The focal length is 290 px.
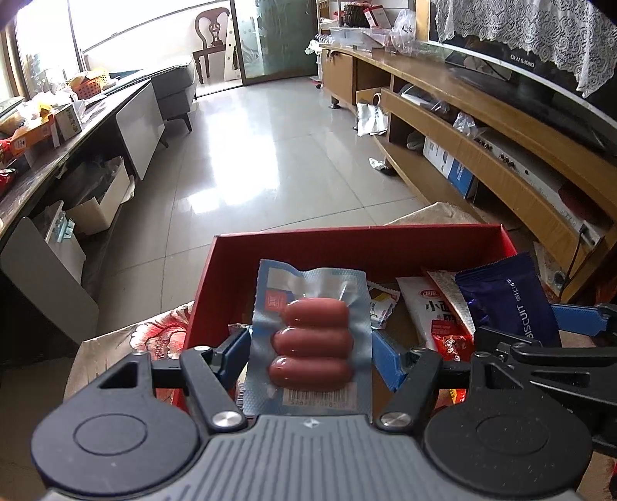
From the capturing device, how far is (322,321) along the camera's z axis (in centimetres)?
14.5

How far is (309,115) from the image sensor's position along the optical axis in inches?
52.91

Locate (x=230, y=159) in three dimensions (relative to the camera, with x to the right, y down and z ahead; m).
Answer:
(-0.329, -0.435, 1.063)

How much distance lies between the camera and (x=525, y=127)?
32.7cm

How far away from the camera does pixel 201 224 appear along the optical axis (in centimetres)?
80.0

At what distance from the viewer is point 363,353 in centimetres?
14.2

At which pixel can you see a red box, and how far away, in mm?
[385,246], 251 mm

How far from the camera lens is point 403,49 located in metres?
0.74

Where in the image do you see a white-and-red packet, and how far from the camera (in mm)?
[435, 312], 227 mm

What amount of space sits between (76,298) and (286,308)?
0.49m

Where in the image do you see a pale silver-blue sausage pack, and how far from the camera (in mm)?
(308, 308), 146 mm

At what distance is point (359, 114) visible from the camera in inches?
35.17

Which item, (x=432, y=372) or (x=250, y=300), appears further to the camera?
(x=250, y=300)

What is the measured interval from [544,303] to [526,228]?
536 millimetres

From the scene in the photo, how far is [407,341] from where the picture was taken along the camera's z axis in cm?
24.0

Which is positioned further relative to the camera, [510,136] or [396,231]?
[510,136]

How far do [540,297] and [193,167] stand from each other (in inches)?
46.91

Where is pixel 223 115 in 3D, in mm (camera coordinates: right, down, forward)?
(-532, -911, 1485)

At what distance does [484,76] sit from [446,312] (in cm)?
77.7
